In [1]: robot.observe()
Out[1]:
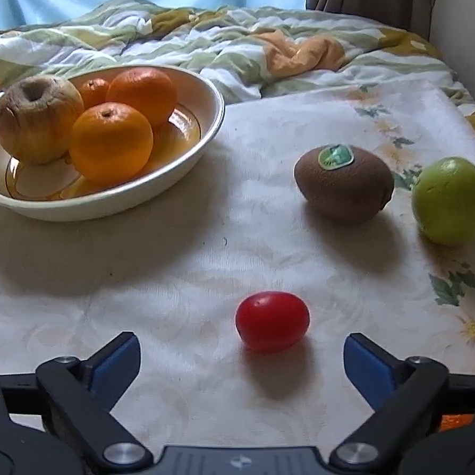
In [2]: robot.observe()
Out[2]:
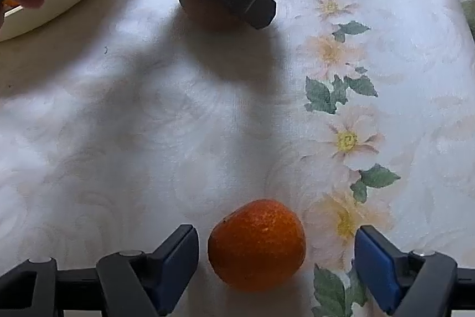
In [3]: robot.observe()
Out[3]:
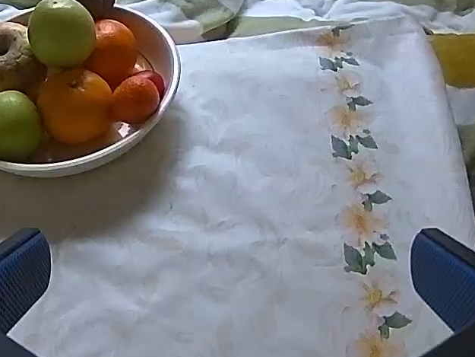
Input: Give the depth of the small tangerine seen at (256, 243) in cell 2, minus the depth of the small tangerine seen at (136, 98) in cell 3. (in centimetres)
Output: -27.7
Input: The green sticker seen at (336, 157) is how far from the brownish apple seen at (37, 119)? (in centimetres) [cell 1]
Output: 19.6
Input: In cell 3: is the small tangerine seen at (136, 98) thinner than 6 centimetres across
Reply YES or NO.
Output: YES
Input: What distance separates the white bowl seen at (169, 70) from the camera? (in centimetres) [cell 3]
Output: 44.4
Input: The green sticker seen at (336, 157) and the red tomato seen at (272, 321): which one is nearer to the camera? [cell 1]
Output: red tomato
